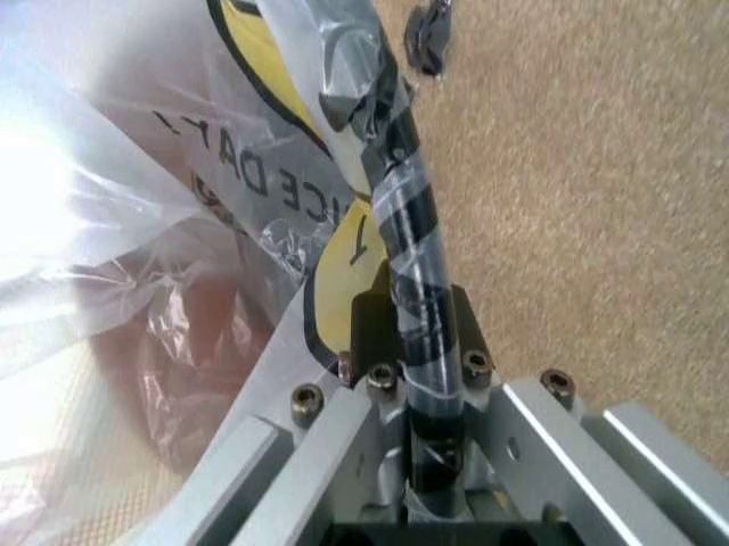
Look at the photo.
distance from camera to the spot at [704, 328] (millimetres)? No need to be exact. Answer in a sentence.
I'd estimate 264mm.
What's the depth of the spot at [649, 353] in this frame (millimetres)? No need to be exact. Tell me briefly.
Approximately 283mm.
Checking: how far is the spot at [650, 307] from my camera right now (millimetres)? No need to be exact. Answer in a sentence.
The spot at [650, 307] sits about 281mm away.
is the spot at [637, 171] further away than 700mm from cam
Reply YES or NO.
NO
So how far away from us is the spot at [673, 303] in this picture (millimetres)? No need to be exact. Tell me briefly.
Around 273mm.
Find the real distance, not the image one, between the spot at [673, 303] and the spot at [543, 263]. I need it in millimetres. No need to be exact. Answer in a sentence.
It's about 92mm.
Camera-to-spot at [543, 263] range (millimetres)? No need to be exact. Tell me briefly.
320mm.
